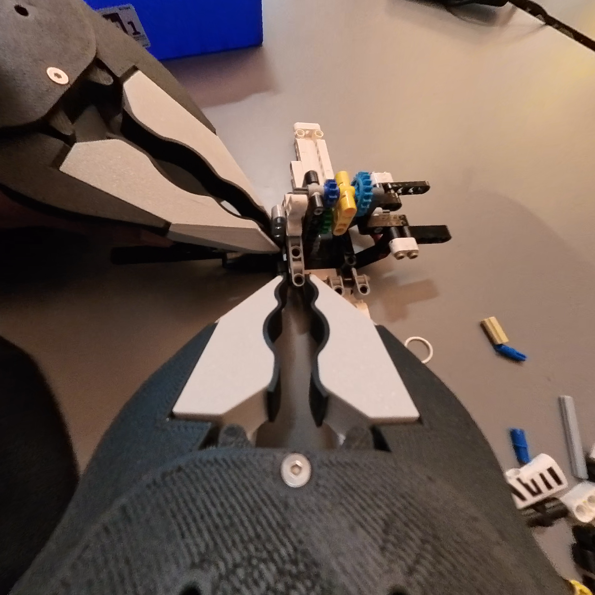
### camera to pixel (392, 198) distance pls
~15.4cm

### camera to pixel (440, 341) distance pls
~15.6cm

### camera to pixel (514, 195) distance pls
~19.6cm

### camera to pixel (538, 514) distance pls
~11.9cm

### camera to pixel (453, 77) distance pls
~24.7cm

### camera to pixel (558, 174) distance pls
~20.2cm

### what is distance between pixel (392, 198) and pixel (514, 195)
~12.0cm

